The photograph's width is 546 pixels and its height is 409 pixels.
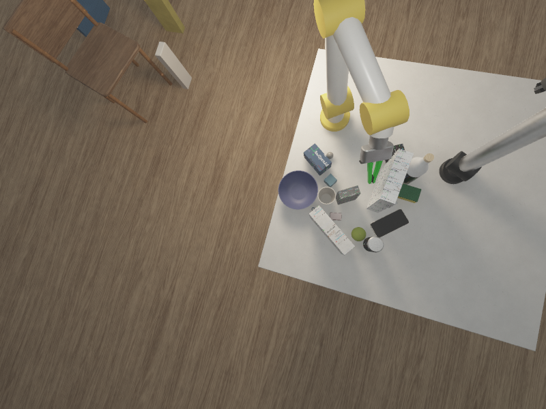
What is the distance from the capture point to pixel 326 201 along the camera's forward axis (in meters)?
1.328

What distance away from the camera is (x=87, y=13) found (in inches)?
73.45

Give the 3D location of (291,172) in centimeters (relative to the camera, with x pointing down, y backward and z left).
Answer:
(-15.4, -131.8, -8.6)

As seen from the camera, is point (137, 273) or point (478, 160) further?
point (137, 273)

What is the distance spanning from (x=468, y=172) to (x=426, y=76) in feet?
1.769

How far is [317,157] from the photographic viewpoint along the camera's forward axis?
1.289 metres

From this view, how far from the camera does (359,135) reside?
1.352m

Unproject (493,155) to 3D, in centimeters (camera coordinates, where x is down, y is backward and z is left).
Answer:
(-16.5, -94.0, -74.5)

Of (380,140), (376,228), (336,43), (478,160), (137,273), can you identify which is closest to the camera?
(336,43)

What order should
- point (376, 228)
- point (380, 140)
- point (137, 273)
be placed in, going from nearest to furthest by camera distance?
point (380, 140), point (376, 228), point (137, 273)

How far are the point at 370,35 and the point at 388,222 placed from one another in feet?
5.339

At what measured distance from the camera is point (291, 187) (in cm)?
136.3

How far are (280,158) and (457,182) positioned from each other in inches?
46.37

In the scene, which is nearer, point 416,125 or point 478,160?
point 478,160

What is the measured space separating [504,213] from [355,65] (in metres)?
0.954

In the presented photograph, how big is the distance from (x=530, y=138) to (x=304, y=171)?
0.781m

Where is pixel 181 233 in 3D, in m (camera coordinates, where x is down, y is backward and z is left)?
(0.223, -2.132, 0.705)

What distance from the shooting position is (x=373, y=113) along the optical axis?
0.863 meters

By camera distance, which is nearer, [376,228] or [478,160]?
[478,160]

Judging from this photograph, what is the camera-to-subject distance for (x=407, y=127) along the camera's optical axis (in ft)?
4.332

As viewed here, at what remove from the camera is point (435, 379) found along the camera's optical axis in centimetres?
173.2

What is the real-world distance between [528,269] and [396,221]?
551mm

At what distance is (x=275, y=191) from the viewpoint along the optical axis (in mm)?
2063
